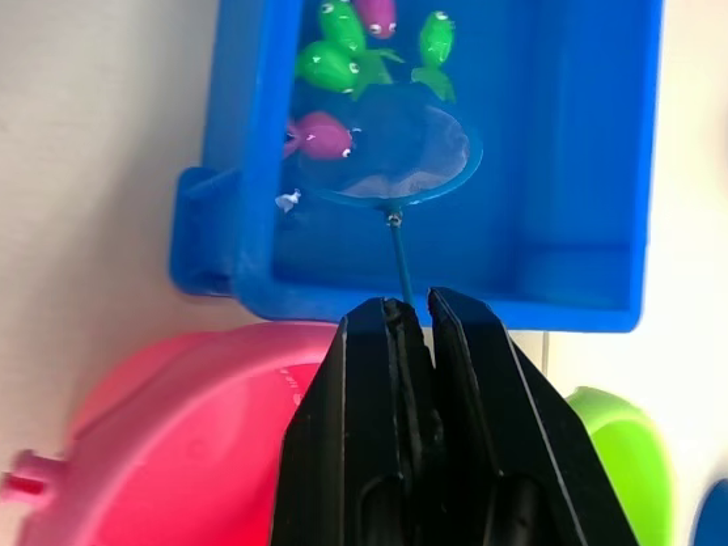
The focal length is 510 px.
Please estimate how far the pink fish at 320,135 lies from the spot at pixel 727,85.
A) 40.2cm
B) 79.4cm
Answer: A)
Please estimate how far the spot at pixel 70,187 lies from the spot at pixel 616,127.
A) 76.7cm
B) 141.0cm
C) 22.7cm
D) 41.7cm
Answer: C)
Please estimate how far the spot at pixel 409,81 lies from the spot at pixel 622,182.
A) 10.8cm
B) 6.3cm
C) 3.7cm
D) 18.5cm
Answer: A)
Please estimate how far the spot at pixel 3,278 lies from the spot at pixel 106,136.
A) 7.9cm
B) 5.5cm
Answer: B)
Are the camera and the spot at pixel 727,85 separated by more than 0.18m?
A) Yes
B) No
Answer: A)
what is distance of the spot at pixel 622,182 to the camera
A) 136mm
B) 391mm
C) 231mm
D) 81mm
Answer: C)
